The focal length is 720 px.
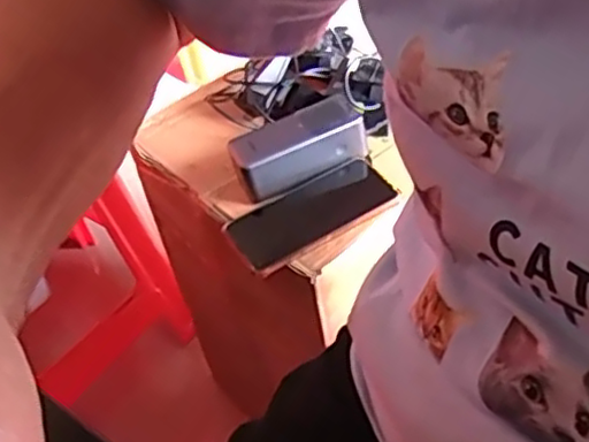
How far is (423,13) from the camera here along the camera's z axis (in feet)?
0.77

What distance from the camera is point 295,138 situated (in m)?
0.69

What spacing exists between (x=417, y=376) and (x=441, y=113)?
5.36 inches

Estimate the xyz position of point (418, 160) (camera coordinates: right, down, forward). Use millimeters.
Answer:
(48, -23, 277)

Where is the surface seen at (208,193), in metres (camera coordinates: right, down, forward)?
(-0.086, -0.027, 0.729)

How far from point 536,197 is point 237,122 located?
60.4cm

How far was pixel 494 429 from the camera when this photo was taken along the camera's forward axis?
11.16 inches

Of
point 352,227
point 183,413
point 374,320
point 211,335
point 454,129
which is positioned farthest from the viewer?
point 183,413

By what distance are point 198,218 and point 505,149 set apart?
54.7 centimetres

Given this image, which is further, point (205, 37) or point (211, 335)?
point (211, 335)

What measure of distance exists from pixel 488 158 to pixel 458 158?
0.02 m

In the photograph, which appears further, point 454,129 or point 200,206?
point 200,206

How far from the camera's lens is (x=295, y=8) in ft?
1.04

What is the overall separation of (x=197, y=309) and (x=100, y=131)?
684 millimetres

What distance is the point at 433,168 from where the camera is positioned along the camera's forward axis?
26.7 cm

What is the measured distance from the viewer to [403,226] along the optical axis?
0.41 metres

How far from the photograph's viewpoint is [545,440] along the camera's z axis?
0.26 m

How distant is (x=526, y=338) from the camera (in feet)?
0.90

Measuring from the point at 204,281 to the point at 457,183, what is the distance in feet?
2.04

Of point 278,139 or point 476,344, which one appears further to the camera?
point 278,139

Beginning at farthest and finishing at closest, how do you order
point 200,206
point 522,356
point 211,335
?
1. point 211,335
2. point 200,206
3. point 522,356

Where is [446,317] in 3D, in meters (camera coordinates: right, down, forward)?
(0.064, 0.041, 0.304)

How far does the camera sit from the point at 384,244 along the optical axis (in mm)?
666
